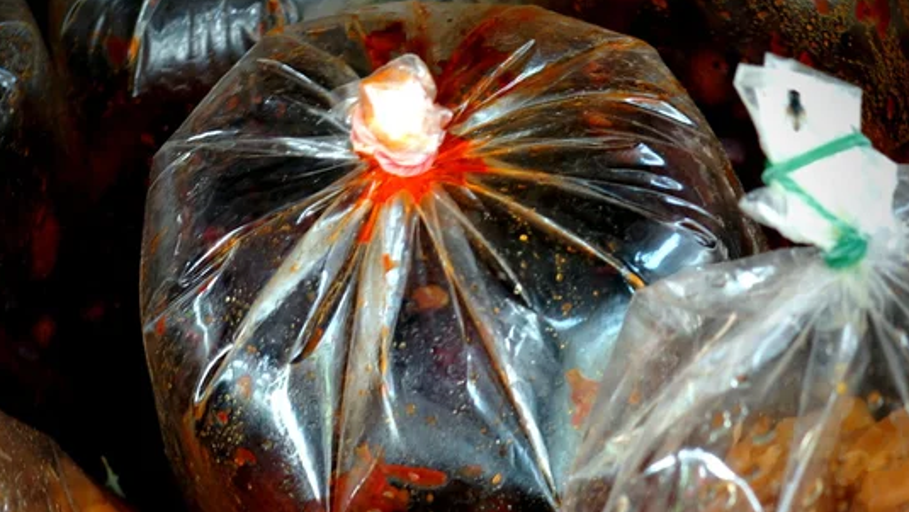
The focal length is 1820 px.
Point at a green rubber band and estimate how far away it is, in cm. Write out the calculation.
Position in the image: (846, 232)
Edges: (807, 152), (850, 266)
Span in pixels = sqrt((850 - 807)^2 + (266 - 152)^2) = 122 px
Physical span ≈ 2.6 cm
Depth = focal length * physical span / span in pixels = 1820 * 2.6 / 122 = 38.8 cm
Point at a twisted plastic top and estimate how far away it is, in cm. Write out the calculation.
Position in the image: (400, 118)
Edges: (398, 58), (401, 176)
Span in pixels = sqrt((401 - 398)^2 + (176 - 58)^2) = 118 px
Physical span ≈ 2.8 cm
Depth = focal length * physical span / span in pixels = 1820 * 2.8 / 118 = 43.2 cm
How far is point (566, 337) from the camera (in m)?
0.434
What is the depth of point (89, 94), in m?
0.570
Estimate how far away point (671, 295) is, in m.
0.409
